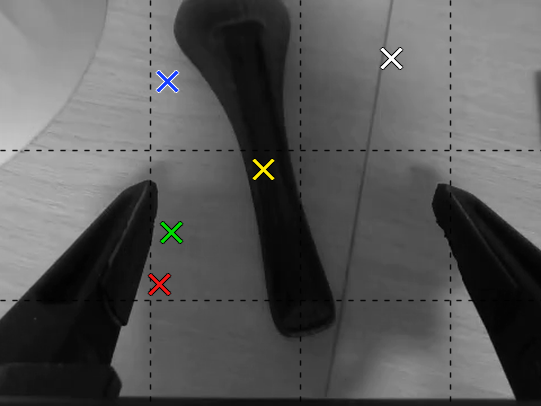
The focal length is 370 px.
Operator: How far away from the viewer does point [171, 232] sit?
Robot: Estimated at 13.9 cm.
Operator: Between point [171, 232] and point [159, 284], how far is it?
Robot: I'd say 1.9 cm.
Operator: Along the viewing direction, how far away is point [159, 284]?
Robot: 13.4 cm, roughly.
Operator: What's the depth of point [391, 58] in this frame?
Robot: Roughly 16.1 cm from the viewpoint.
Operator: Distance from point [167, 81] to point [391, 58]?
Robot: About 9.8 cm apart.
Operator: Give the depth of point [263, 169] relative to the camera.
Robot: 13.6 cm from the camera.
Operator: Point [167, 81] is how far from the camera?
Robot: Point [167, 81] sits about 15.6 cm away.
